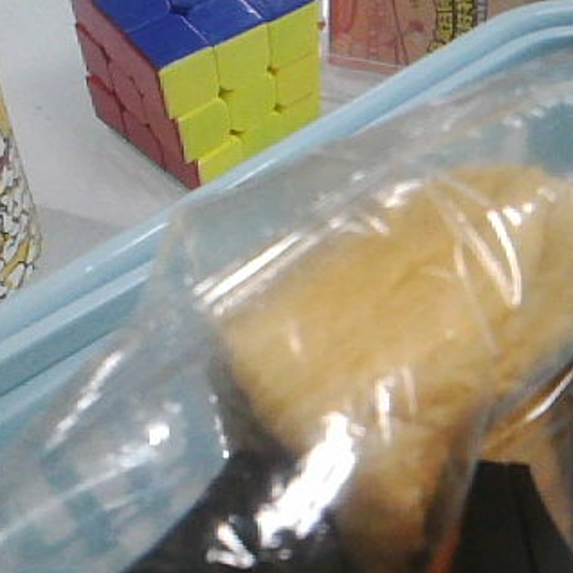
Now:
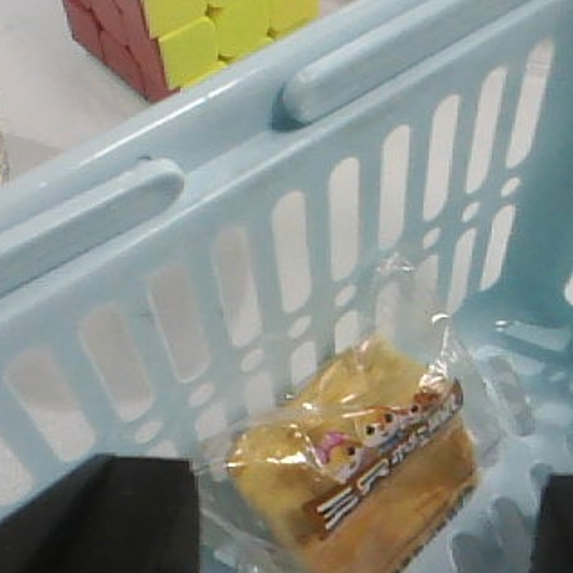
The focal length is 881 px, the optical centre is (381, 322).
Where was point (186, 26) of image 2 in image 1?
[201, 107]
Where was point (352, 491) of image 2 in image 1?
hidden
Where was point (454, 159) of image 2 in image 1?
hidden
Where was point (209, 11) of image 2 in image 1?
[222, 93]
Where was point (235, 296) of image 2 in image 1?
hidden
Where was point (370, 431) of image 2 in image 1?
hidden
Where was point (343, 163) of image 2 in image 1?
hidden
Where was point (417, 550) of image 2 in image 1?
out of view
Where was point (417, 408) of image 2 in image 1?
hidden
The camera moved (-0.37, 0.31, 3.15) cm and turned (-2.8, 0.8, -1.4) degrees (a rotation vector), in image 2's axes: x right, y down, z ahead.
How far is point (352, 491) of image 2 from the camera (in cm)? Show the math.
Match in image 1: hidden, so can't triangulate
Estimated depth: about 26.2 cm
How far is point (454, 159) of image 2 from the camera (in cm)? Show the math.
Match in image 1: hidden, so can't triangulate
Estimated depth: about 27.8 cm
